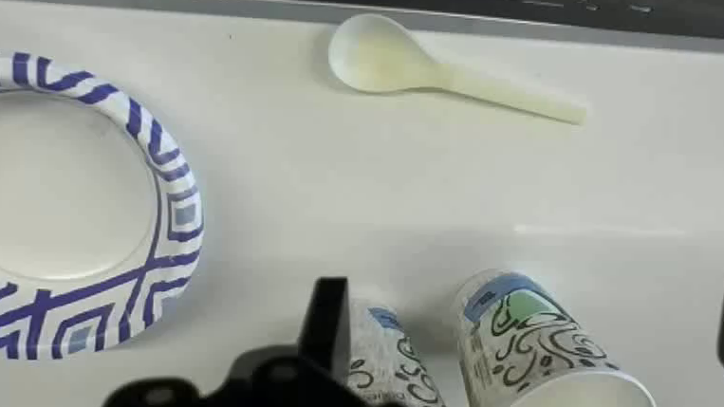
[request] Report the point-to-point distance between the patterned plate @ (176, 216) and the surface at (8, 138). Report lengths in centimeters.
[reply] 8.5
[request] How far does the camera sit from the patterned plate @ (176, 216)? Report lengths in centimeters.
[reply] 32.6
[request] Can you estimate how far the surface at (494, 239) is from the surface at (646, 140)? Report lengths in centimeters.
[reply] 10.1
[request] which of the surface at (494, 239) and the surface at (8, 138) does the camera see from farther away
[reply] surface at (494, 239)
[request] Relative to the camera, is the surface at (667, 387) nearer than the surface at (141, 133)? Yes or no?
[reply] No
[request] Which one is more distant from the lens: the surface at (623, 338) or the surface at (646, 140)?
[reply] surface at (623, 338)
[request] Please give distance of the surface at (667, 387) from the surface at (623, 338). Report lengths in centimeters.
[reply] 6.2
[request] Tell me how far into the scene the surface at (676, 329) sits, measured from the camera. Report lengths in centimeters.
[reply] 44.6
